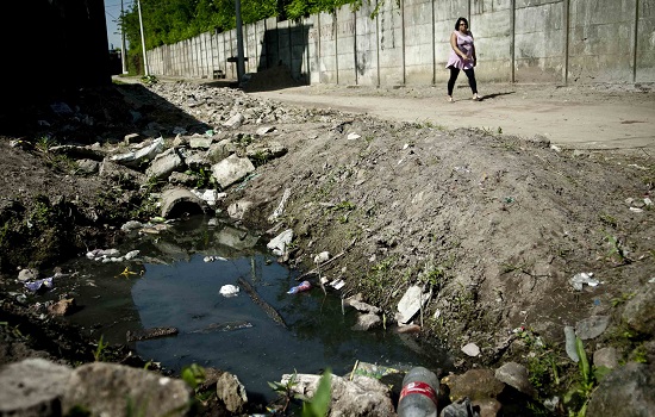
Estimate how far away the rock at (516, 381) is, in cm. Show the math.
Opposite edges: (494, 371), (536, 394)
Actual span ≈ 22.7 cm
Apparent span = sqrt((536 - 494)^2 + (394 - 371)^2) = 48 px
Focal length ≈ 540 px
Depth = focal length * actual span / apparent span = 540 * 22.7 / 48 = 255.4 cm
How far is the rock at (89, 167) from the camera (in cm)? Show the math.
Opposite edges: (77, 165), (99, 165)
Actual span ≈ 25.8 cm
Apparent span = 99 - 77 = 22 px
Depth = focal length * actual span / apparent span = 540 * 25.8 / 22 = 633.3 cm
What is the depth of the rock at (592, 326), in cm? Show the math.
Opposite edges: (575, 332), (609, 320)
Actual span ≈ 17.1 cm
Apparent span = sqrt((609 - 575)^2 + (332 - 320)^2) = 36 px
Depth = focal length * actual span / apparent span = 540 * 17.1 / 36 = 256.5 cm
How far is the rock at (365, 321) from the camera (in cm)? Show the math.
Opposite edges: (352, 327), (381, 322)
Actual span ≈ 18.1 cm
Apparent span = sqrt((381 - 352)^2 + (327 - 322)^2) = 29 px
Depth = focal length * actual span / apparent span = 540 * 18.1 / 29 = 337.0 cm
